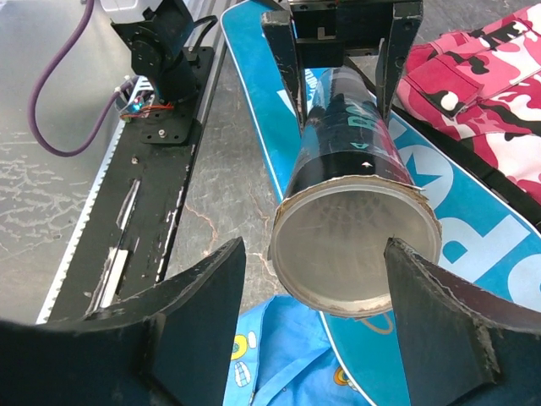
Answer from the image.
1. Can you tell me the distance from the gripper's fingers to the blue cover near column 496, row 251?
295 mm
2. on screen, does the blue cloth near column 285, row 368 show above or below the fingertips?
Below
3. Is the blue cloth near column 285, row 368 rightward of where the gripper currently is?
No
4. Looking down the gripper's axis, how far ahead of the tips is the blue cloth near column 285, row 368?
15 mm
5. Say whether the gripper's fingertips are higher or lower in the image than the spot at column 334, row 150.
Lower
